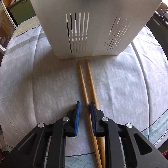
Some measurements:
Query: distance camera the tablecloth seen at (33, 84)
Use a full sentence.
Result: Seen from the camera, the tablecloth seen at (33, 84) lies at a depth of 5.2 inches.
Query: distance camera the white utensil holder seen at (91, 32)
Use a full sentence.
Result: Seen from the camera, the white utensil holder seen at (91, 32) lies at a depth of 3.3 inches.
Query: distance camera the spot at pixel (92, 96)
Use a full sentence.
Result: Seen from the camera, the spot at pixel (92, 96) lies at a depth of 5.2 inches.
